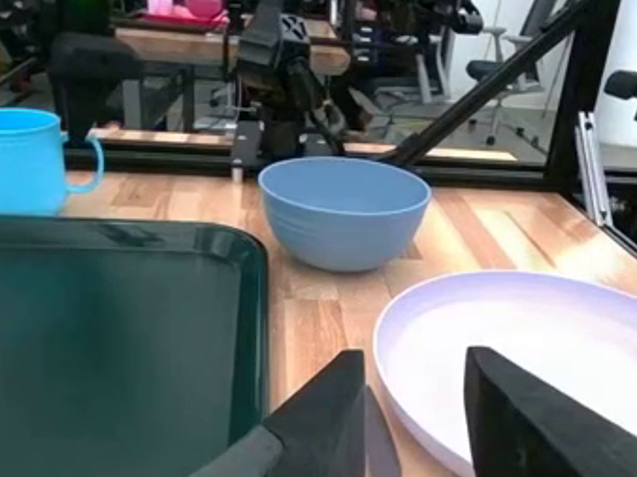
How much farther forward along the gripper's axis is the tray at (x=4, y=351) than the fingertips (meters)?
0.247 meters
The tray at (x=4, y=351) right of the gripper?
nope
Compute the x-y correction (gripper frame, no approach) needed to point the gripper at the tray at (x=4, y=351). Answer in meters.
0.241 meters left / 0.125 meters down
